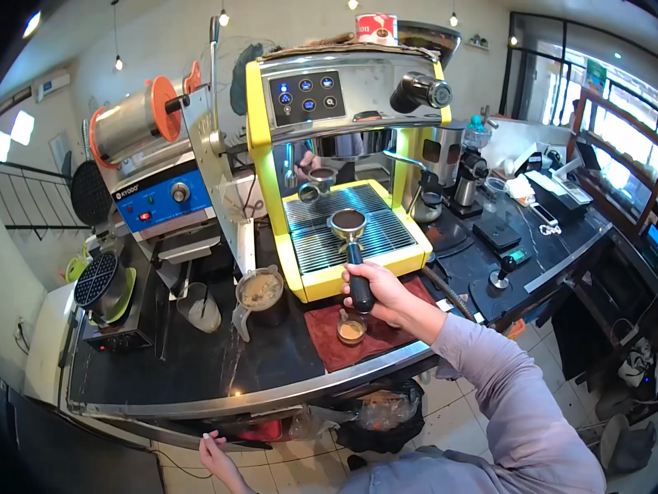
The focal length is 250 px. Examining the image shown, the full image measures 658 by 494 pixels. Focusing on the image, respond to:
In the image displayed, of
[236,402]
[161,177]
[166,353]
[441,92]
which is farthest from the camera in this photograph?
[166,353]

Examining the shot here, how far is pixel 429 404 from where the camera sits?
1.106 m

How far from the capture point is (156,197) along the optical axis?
1.236 feet

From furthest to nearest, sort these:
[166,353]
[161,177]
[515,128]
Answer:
[515,128] → [166,353] → [161,177]

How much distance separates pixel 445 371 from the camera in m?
0.394

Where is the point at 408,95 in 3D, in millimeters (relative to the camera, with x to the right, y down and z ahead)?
(110, -217, 302)

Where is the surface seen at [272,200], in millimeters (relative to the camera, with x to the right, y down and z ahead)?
(-115, -93, 500)

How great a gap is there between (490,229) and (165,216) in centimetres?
83.6

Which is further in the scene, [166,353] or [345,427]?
[345,427]

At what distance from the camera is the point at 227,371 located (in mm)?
462

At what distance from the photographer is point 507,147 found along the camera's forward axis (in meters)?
0.832

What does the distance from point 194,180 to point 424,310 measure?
0.428 meters

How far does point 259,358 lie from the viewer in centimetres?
48.4

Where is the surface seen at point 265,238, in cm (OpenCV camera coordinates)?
(-21.2, -2.8, 82.3)

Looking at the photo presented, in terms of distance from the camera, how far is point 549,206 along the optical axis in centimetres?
70.5

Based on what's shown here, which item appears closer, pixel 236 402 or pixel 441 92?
pixel 441 92

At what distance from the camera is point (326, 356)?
1.552 ft

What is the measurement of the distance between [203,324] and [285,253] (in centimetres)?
25.3

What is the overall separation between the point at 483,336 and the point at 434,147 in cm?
44.9

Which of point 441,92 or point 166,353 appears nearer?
point 441,92

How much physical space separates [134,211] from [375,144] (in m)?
0.465

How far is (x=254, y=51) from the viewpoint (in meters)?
2.185

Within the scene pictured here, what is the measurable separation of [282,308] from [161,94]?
498mm
